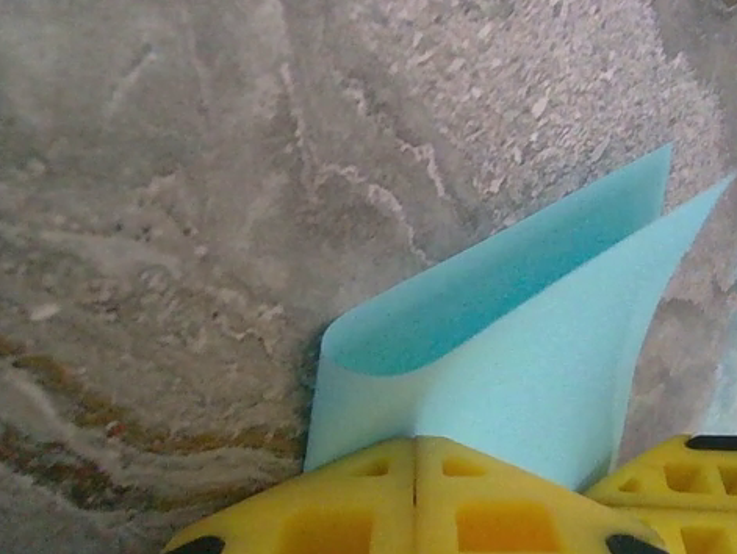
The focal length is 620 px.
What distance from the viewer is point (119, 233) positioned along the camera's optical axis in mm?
53

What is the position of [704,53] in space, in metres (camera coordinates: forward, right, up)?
(0.122, 0.071, 0.047)

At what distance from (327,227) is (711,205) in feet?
0.427

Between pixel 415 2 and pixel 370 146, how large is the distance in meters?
0.017

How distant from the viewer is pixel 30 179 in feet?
0.154

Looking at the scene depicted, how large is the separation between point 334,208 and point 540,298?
0.054 meters

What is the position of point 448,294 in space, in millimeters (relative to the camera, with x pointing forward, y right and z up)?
(88, 12, -3)

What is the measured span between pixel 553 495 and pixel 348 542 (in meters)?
0.024

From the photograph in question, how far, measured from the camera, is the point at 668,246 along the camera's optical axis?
0.144 meters

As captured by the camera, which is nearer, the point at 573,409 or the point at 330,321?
the point at 330,321

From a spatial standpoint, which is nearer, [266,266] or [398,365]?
[266,266]

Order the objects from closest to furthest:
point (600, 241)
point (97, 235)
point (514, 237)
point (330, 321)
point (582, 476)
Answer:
point (97, 235) → point (330, 321) → point (514, 237) → point (600, 241) → point (582, 476)

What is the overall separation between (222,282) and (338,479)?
3.1cm

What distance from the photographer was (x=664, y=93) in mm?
115

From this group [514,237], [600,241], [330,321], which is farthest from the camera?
[600,241]

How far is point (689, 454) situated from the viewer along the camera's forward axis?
0.523 feet

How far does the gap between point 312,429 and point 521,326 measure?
0.045 m

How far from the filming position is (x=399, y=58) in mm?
67

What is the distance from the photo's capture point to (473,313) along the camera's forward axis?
0.095 meters

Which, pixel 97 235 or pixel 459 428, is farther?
pixel 459 428

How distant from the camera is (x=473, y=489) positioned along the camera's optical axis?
0.242 ft

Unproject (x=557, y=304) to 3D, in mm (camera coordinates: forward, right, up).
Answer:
(113, 35, -5)

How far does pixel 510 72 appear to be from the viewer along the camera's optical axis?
8.1cm
